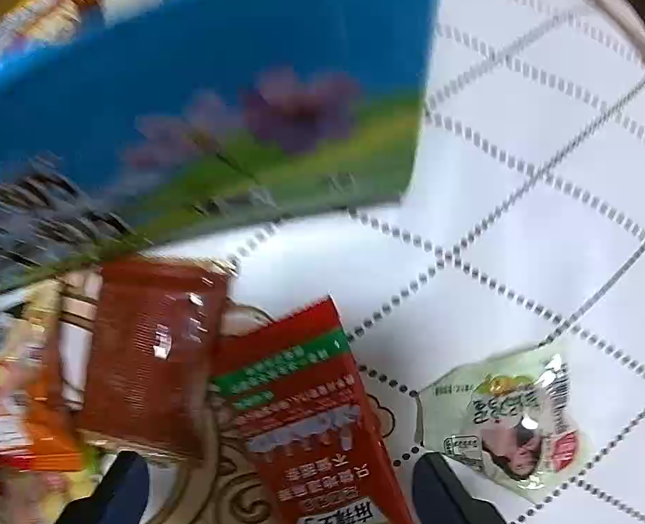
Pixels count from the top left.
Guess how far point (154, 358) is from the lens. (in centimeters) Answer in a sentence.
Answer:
It's 17.1 cm away.
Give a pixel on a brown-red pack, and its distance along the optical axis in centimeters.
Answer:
(150, 360), 17.1 cm
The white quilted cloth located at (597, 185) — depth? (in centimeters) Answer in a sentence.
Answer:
It's about 17.0 cm away.
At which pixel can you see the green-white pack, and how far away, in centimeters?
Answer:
(506, 416), 15.7 cm
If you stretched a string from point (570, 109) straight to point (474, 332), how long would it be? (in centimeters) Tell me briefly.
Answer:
Looks like 12.5 cm.
